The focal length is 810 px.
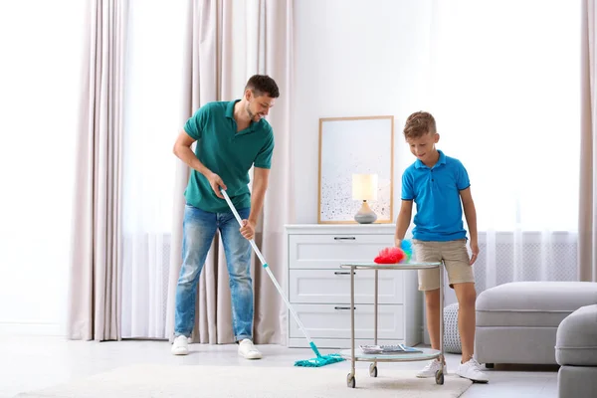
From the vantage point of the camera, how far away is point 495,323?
11.6ft

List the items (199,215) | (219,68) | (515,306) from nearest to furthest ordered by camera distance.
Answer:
(515,306)
(199,215)
(219,68)

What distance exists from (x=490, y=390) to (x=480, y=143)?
6.60 feet

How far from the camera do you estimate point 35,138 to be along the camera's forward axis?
5504mm

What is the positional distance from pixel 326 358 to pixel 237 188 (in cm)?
101

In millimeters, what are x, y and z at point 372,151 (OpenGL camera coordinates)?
(457, 292, -4984)

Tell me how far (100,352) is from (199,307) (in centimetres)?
71

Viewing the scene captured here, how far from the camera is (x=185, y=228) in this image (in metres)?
4.30

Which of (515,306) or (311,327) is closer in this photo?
(515,306)

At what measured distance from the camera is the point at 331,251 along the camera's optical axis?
458 cm

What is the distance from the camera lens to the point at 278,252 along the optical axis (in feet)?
16.1

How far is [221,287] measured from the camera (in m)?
4.86

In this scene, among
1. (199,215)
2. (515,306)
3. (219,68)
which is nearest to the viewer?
(515,306)

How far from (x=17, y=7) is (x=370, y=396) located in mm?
4056

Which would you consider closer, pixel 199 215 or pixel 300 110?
pixel 199 215

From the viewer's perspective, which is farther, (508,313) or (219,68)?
(219,68)

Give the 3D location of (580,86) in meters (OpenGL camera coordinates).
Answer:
(1.56, 0.62, -4.46)

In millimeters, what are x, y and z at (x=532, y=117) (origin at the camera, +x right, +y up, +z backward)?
(1353, 468, -4664)

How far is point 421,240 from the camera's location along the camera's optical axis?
3352 mm

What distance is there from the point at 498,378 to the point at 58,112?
138 inches

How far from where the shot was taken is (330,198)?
5.05m

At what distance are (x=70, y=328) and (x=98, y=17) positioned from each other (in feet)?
6.54

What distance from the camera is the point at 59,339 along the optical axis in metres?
5.09
